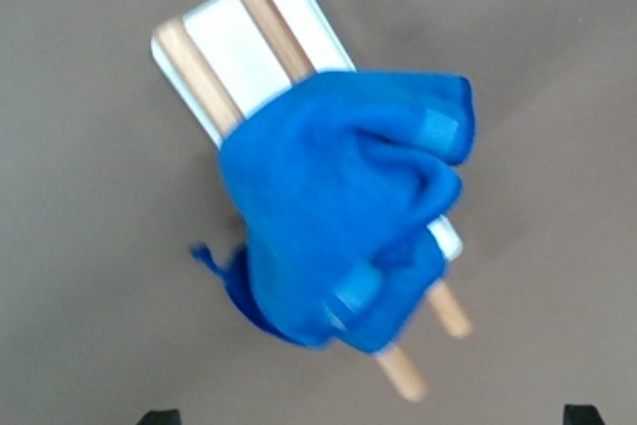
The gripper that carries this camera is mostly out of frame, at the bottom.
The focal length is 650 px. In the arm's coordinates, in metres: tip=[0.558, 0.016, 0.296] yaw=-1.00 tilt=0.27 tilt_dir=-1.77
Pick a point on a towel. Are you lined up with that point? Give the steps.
Towel: at (344, 211)
Going straight down, the gripper lands at: (332, 227)
Offset right in the image: about 0.006 m
Offset up in the image: about 0.007 m
Image right, in the arm's axes = (cos(yaw), sin(yaw)) = (cos(-1.00), sin(-1.00)) = (0.540, -0.841)
Image up, in the arm's axes = (-sin(yaw), cos(yaw)) = (0.841, 0.540)
Move = offset right * image right + offset up * image up = 0.006 * (0.540, -0.841) + 0.007 * (0.841, 0.540) = (0.009, -0.001) m
New position = tip + move = (0.558, 0.016) + (0.009, -0.001) = (0.567, 0.015) m
Length of the move = sqrt(0.009^2 + (-0.001)^2) = 0.009 m
Lined up (within 0.02 m)? 0.009 < 0.02, so yes
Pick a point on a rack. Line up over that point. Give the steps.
Rack: at (233, 37)
Going straight down, the gripper lands at: (332, 227)
Offset right in the image: about -0.049 m
Offset up in the image: about 0.080 m
Image right, in the arm's axes = (cos(yaw), sin(yaw)) = (cos(-1.00), sin(-1.00)) = (0.540, -0.841)
Image up, in the arm's axes = (-sin(yaw), cos(yaw)) = (0.841, 0.540)
Move = offset right * image right + offset up * image up = -0.049 * (0.540, -0.841) + 0.080 * (0.841, 0.540) = (0.041, 0.084) m
New position = tip + move = (0.558, 0.016) + (0.041, 0.084) = (0.599, 0.100) m
Length of the move = sqrt(0.041^2 + 0.084^2) = 0.093 m
Already lined up (within 0.02 m)? 0.093 >= 0.02, so no
